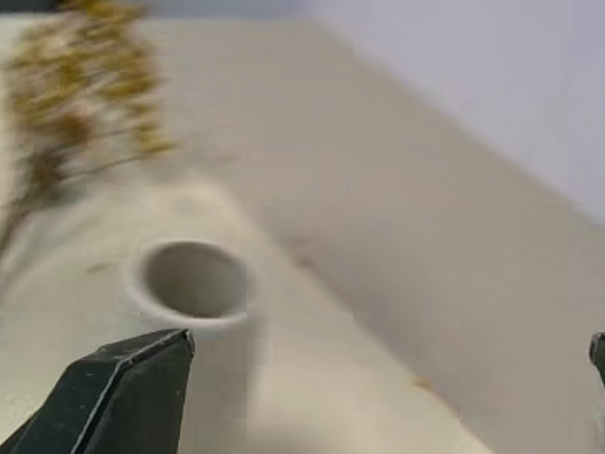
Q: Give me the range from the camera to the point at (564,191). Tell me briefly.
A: 74.0 cm, roughly.
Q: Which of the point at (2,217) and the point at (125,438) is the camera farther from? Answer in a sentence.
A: The point at (2,217) is further away.
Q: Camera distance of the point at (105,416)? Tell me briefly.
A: Looks like 6.9 cm.
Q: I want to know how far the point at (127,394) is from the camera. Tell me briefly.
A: Approximately 7.5 cm.
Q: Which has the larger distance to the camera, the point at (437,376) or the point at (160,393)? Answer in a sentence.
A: The point at (437,376) is further away.
